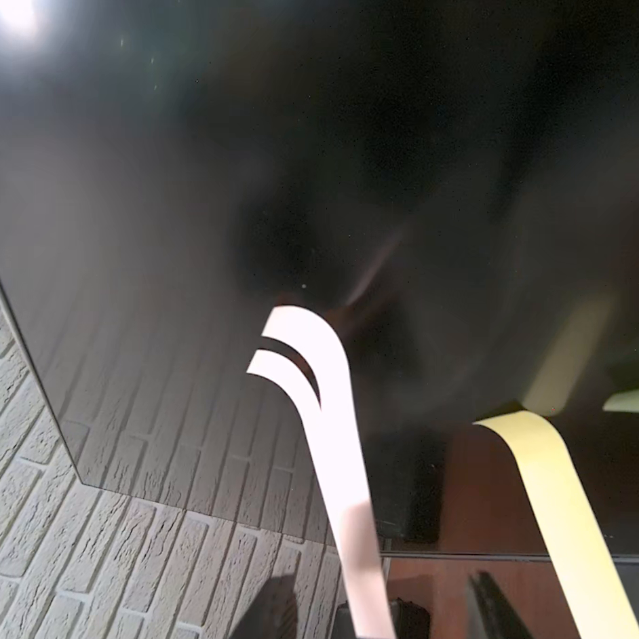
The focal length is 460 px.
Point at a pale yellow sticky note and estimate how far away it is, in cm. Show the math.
Location: (563, 511)
Endpoints: (548, 552), (599, 528)
Size in pixels = √((599 - 548)² + (552 - 528)²) = 56 px
Real size ≈ 1.7 cm
Distance = focal length · real size / size in pixels = 460 · 1.7 / 56 = 14.0 cm
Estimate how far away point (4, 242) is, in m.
0.105
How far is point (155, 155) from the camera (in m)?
0.075
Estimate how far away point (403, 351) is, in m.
0.116
